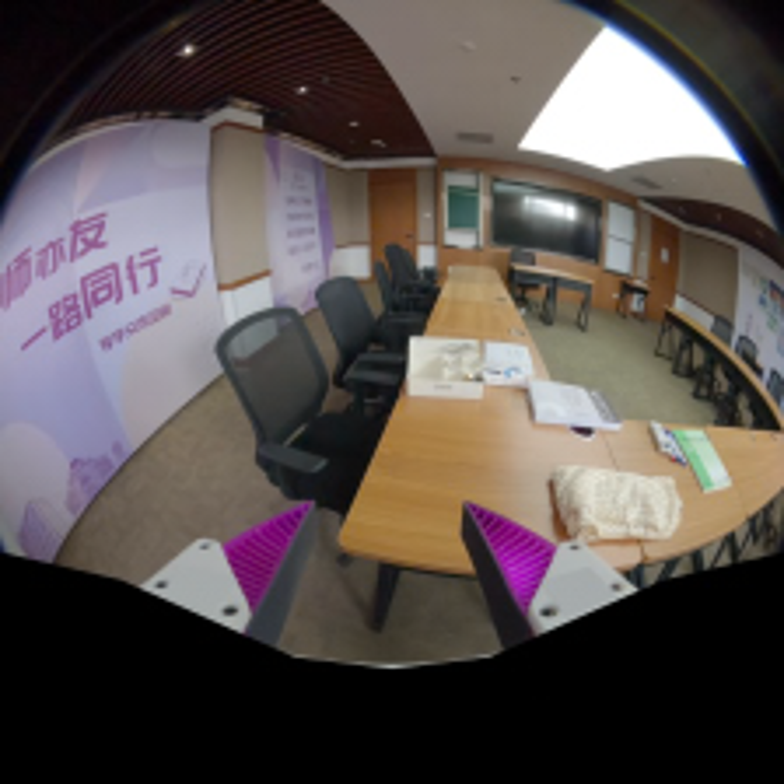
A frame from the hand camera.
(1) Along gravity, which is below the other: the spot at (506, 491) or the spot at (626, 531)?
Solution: the spot at (506, 491)
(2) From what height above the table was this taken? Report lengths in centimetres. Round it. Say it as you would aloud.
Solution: forty-seven centimetres
